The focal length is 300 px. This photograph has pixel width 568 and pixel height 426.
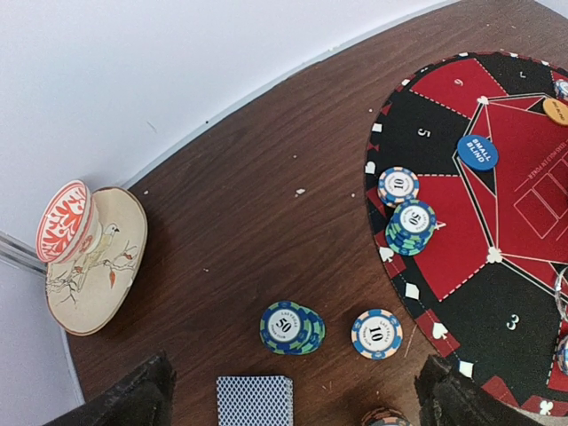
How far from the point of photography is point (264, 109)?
1.259ft

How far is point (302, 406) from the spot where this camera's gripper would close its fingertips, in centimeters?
16.3

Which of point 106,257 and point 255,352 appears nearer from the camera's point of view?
point 255,352

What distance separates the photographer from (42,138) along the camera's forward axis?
28.3 cm

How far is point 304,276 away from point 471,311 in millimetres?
154

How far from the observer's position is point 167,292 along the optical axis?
0.30m

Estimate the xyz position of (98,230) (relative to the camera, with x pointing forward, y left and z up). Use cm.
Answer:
(34.1, 25.7, -1.1)

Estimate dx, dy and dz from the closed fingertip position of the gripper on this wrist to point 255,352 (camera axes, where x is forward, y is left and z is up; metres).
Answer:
(0.157, 0.034, -0.064)

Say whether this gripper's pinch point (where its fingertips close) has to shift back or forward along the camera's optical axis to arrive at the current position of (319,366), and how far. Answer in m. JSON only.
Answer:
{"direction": "forward", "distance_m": 0.139}

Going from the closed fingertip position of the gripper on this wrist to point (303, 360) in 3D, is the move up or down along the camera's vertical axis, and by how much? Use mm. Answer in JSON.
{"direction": "down", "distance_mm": 66}

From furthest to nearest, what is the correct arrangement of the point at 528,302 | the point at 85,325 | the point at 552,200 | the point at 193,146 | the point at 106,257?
the point at 193,146 > the point at 106,257 > the point at 85,325 > the point at 552,200 > the point at 528,302

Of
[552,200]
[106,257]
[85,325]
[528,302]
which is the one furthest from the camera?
[106,257]

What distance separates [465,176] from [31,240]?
2.046 ft

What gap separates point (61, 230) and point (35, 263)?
0.13 metres

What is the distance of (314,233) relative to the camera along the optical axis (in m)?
0.29

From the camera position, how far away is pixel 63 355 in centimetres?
29.9

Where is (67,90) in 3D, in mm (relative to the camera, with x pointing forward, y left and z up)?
(265, 271, 159)

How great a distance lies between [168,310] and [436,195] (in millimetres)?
298

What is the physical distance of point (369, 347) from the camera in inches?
8.43

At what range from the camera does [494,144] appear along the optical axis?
27.8 cm

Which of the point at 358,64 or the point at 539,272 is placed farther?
the point at 358,64

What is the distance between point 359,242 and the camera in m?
0.27

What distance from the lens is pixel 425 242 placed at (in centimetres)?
24.6

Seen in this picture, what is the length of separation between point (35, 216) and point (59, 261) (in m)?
0.15

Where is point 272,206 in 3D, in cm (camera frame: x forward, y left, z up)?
(31.2, 2.1, 1.6)

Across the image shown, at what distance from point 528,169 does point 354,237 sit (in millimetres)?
214

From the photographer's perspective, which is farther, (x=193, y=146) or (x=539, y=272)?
(x=193, y=146)
